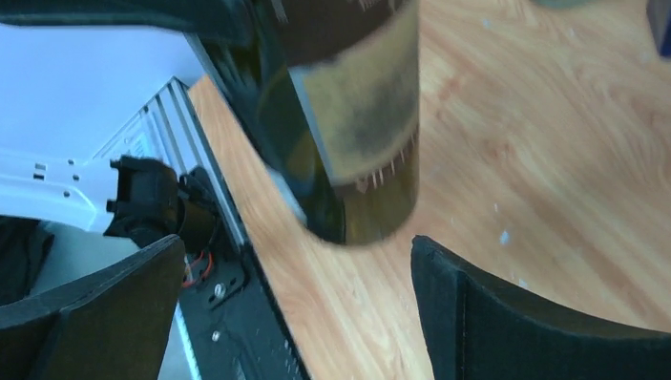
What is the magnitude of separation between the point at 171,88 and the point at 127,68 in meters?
0.07

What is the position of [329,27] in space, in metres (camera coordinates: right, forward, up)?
(-0.002, 0.103, 0.041)

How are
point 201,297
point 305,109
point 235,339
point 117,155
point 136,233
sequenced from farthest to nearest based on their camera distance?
point 117,155
point 201,297
point 235,339
point 136,233
point 305,109

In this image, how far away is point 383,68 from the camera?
4.83 inches

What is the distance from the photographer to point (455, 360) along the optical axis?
0.10 meters

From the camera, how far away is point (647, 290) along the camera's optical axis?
307 millimetres

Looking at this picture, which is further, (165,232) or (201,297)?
(201,297)

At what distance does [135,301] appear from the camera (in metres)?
0.10

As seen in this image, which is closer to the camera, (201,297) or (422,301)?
(422,301)

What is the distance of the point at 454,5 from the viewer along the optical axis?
1.548 feet

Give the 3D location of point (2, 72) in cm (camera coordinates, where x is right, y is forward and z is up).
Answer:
(-47.6, 55.5, 16.9)

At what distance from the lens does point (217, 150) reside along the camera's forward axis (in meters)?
0.58

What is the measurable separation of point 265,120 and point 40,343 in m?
0.09

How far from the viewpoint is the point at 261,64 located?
11.0 cm

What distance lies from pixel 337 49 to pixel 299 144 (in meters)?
0.04

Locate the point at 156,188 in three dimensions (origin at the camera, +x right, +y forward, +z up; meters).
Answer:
(-0.187, 0.417, 0.001)

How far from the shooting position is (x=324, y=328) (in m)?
0.41

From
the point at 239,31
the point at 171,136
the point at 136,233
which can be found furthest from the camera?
the point at 171,136

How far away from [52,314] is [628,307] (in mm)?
361

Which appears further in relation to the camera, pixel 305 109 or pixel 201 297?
pixel 201 297

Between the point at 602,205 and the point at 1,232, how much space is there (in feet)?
2.73

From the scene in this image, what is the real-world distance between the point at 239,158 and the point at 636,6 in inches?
17.77

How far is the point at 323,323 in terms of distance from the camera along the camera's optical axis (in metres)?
0.41
